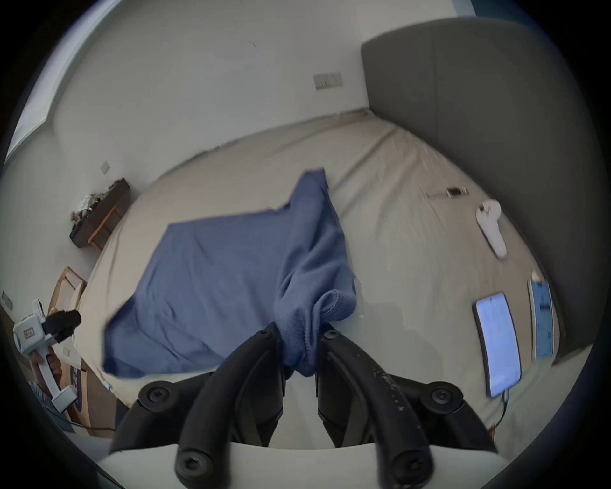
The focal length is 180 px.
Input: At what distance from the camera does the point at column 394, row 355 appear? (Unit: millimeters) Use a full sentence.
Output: Seen from the camera, the point at column 394, row 355 lies at a depth of 196 millimeters.
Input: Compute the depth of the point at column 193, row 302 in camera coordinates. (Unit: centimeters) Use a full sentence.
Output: The point at column 193, row 302 has a depth from the camera of 30.3 centimeters.
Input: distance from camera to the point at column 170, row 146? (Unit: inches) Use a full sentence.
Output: The z-distance from the camera to the point at column 170, row 146 is 40.2 inches.
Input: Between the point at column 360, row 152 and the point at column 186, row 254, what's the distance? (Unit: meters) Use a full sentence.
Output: Between the point at column 360, row 152 and the point at column 186, row 254, the distance is 0.620 meters.
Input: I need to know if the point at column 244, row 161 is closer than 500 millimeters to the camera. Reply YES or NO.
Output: NO
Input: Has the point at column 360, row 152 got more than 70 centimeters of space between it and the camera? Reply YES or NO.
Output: NO
